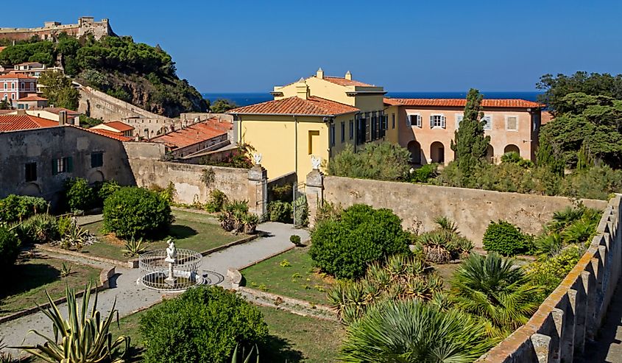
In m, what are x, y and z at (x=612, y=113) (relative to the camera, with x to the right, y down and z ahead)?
(18.05, -4.09, 35.44)

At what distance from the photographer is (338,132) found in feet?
101

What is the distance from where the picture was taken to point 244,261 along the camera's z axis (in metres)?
19.2

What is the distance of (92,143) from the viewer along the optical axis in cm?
2803

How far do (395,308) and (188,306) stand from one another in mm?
3760

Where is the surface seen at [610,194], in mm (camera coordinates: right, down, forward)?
(10704, 447, 21172)

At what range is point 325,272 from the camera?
17375 millimetres

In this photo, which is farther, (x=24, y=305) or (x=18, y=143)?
(x=18, y=143)

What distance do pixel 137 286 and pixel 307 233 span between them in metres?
8.03

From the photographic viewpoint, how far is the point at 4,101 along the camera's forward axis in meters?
68.1

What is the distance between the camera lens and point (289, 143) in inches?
1194

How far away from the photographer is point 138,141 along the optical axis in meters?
32.1

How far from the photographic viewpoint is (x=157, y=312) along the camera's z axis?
10555 millimetres

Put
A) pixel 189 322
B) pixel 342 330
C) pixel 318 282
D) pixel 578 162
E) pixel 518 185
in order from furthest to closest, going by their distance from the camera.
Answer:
pixel 578 162 → pixel 518 185 → pixel 318 282 → pixel 342 330 → pixel 189 322

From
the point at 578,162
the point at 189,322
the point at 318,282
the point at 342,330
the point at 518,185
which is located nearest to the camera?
the point at 189,322

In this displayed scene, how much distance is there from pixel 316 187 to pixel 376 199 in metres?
2.61

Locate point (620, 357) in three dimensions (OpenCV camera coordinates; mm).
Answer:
(6265, 3565, 12008)

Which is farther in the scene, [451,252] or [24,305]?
[451,252]

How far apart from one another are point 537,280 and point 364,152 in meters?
17.1

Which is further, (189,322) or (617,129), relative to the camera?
(617,129)

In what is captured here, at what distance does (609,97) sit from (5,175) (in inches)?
1335

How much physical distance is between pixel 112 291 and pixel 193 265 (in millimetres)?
2406

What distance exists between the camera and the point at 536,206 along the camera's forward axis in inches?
778
